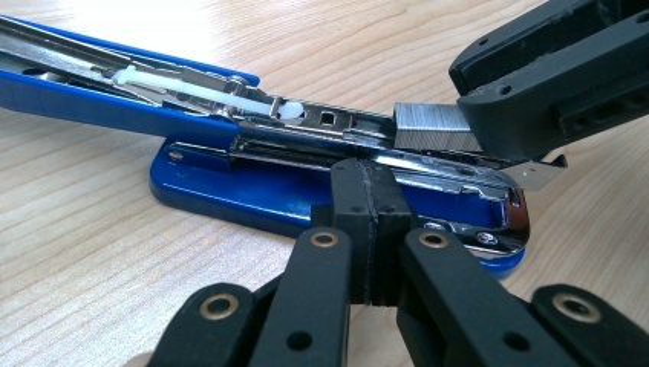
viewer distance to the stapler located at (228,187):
0.11m
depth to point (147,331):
0.09m
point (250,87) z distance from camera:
0.11m
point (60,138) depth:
0.12m
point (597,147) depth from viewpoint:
0.17m
